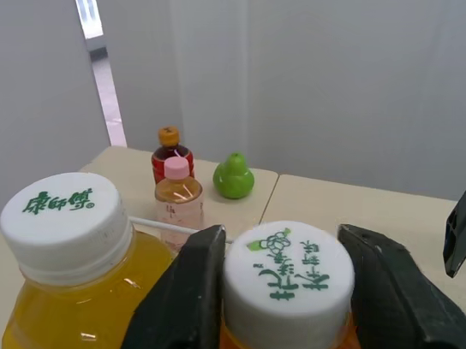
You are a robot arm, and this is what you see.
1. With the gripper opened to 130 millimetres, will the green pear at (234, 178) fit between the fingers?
yes
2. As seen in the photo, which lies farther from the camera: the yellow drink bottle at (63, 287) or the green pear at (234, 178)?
the green pear
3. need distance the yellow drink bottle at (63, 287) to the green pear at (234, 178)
18.7 inches
